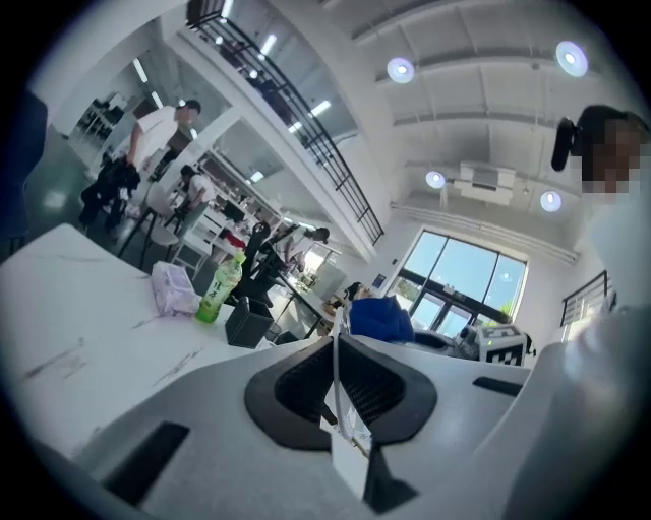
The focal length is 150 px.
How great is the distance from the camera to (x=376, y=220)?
508.8 centimetres

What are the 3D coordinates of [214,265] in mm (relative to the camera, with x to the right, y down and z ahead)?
(-2164, 112, 2460)

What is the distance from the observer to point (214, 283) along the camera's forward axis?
1.124ft

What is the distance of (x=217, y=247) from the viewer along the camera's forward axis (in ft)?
9.062

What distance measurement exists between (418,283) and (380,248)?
176.7 cm

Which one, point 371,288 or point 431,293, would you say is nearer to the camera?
point 431,293

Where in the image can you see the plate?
(335, 365)

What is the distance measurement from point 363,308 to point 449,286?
15.788 feet

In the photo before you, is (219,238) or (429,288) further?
(429,288)

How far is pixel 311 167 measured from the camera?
289.4 cm

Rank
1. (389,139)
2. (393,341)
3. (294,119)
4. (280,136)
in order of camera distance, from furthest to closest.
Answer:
(389,139) → (294,119) → (280,136) → (393,341)

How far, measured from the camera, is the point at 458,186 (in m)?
3.334

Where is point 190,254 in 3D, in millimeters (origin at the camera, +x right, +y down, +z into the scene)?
(-2387, -89, 2094)

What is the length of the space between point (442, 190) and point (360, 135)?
290.0 centimetres

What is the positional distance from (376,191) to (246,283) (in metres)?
4.754

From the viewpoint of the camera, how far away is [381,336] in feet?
0.633

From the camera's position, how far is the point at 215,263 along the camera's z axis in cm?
254.6

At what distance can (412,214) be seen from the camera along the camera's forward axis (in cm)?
496.5
